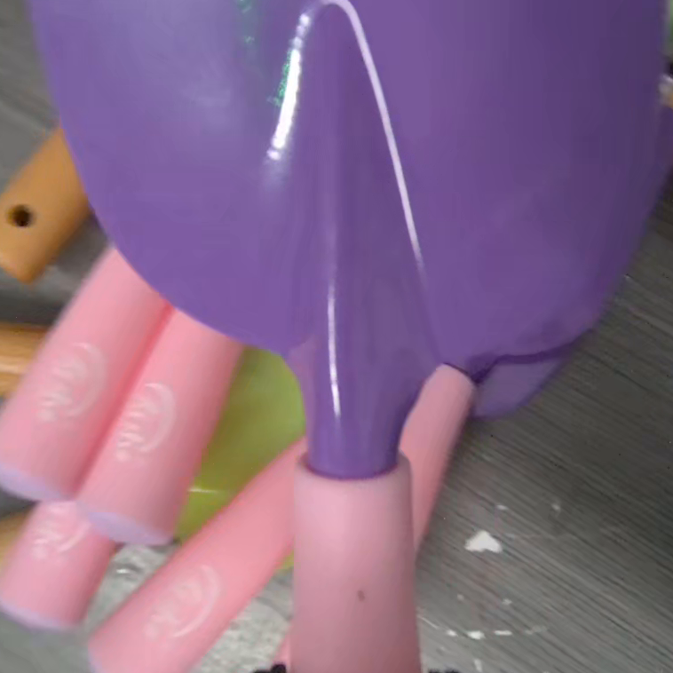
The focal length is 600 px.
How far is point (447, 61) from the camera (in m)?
0.070
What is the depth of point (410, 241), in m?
0.078
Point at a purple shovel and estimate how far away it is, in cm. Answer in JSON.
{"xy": [350, 25], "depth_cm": 6.9}
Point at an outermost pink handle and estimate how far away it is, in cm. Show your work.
Location: (42, 439)
Edges: (36, 355), (117, 406)
Apparent size = sqrt((117 - 36)^2 + (406 - 355)^2) = 96 px
True size ≈ 2.3 cm
Distance = focal length * true size / apparent size = 600 * 2.3 / 96 = 14.4 cm
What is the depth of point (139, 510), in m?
0.144
